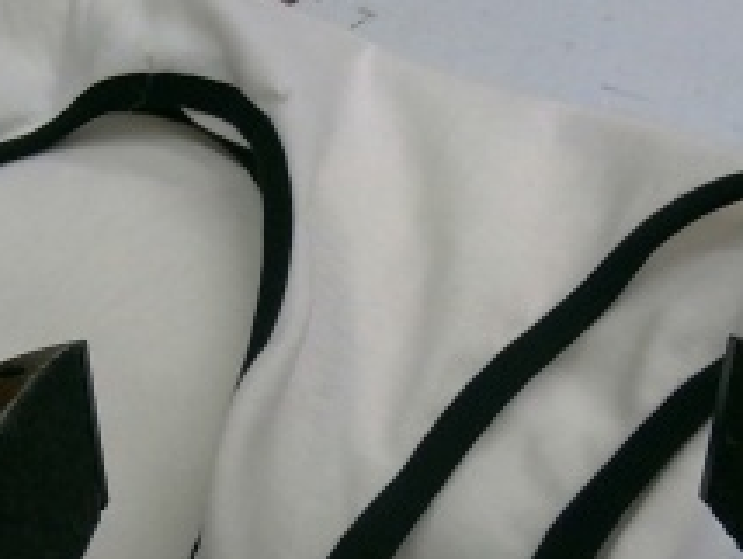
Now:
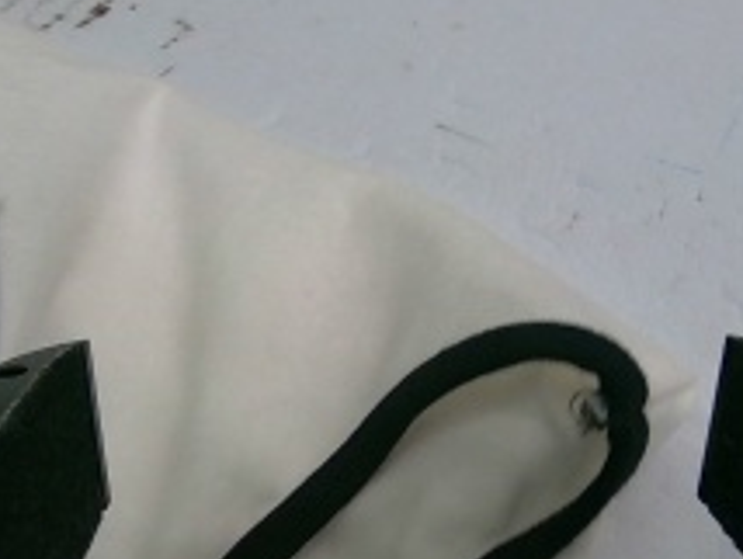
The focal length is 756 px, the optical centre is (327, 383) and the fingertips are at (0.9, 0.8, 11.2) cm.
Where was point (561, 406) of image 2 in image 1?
out of view
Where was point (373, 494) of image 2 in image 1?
[614, 318]
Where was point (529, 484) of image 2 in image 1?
out of view
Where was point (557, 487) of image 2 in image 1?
out of view
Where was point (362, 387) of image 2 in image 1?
[588, 248]
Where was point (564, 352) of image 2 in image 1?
out of view
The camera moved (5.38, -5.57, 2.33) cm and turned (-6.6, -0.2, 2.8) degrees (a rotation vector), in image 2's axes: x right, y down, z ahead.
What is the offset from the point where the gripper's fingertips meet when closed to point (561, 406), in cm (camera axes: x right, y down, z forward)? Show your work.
Match in image 1: out of view, so can't triangulate
Depth by eye: about 13.1 cm
Right of the camera = (x - centre x) * depth / focal length = (561 - 327) * 13.1 / 756 = 4.1 cm
Down from the camera = (y - centre y) * depth / focal length = (406 - 383) * 13.1 / 756 = 0.4 cm
Offset = (right, down, depth) - fingertips = (4.1, 0.4, 13.1) - (0.9, 0.8, 11.2) = (3.2, -0.4, 1.9) cm
Between the fingers? no
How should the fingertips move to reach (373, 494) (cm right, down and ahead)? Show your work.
Match in image 1: (614, 318)
Lens distortion: small
With the camera's turn undone = (614, 318) rotated by (6.6, 0.2, -2.8) degrees = (616, 214)
Disparity in y = 214 - 494 = -280 px
Pixels from centre = 214 - 383 = -169 px
Depth = (focal length * move down - pixels from centre * move ahead) / disparity = (756 * (-5.57) - (-169) * 2.33) / (-280) = (-4210.92 - (-393.77)) / (-280) = -3817.15 / (-280) = 13.6 cm
Right of the camera = (x - centre x) * depth / focal length = (373 - 327) * 13.6 / 756 = 0.8 cm
Down from the camera = (y - centre y) * depth / focal length = (494 - 383) * 13.6 / 756 = 2.0 cm
Offset = (right, down, depth) - fingertips = (0.8, 2.0, 13.6) - (0.9, 0.8, 11.2) = (-0.1, 1.2, 2.4) cm
Between the fingers? no
